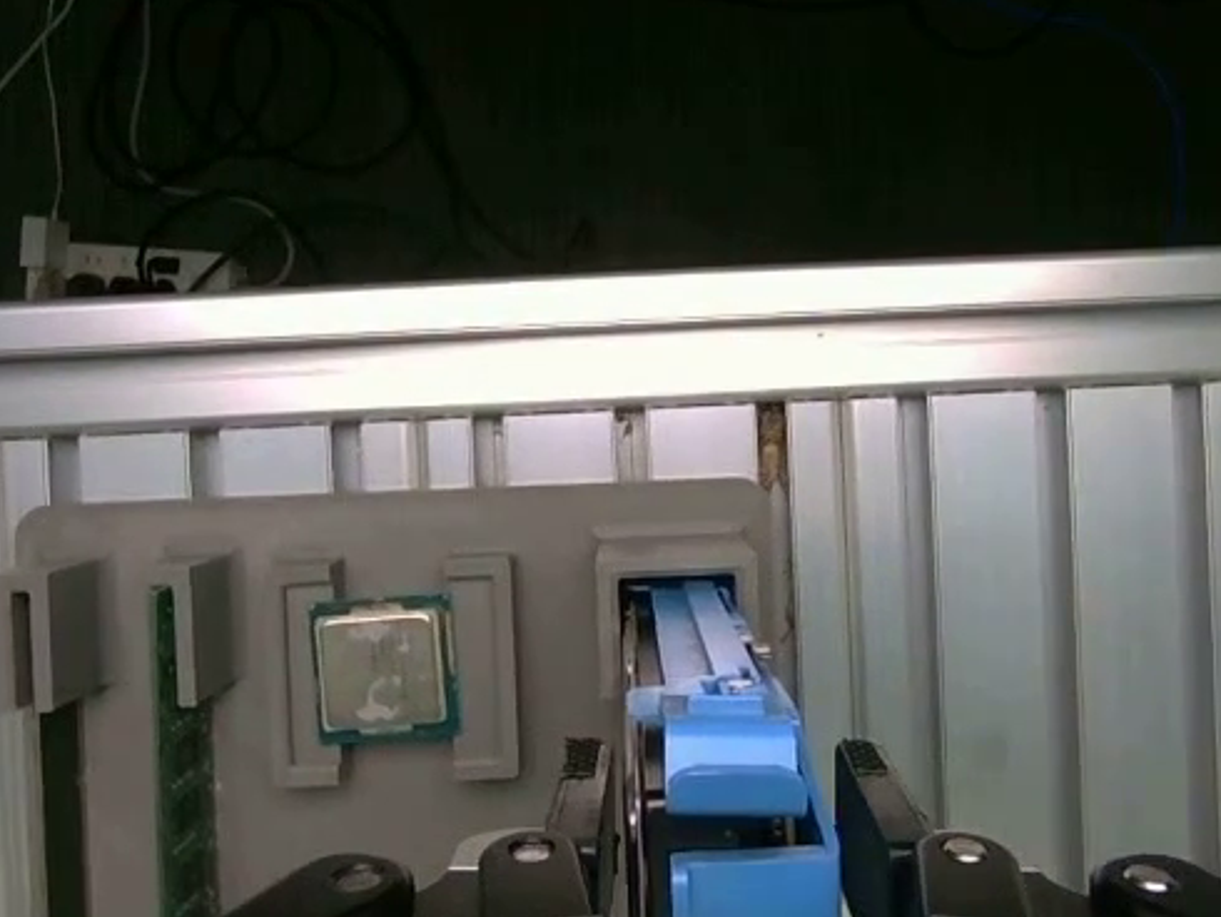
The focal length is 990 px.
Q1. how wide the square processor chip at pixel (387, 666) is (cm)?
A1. 4 centimeters

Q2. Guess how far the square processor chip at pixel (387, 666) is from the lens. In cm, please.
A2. 26 centimeters

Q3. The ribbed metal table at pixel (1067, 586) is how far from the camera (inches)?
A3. 11 inches

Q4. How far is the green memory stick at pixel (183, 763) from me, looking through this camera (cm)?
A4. 25 centimeters

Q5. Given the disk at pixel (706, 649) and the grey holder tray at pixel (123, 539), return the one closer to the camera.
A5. the disk

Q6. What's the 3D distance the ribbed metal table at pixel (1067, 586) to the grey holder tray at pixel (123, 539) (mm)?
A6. 264 millimeters

